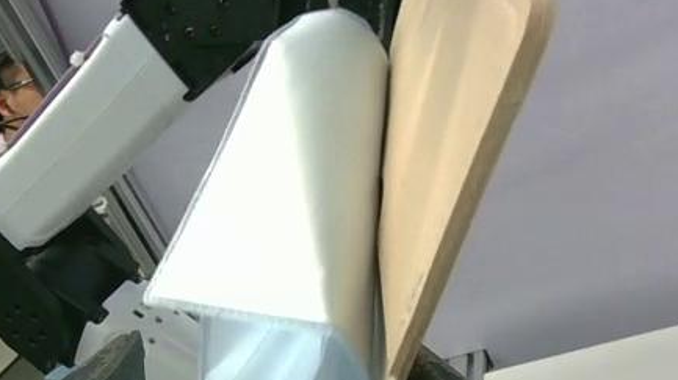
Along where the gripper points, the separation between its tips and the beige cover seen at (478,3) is 0.4 inches.
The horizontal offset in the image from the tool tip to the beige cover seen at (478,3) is 1.3 inches right.
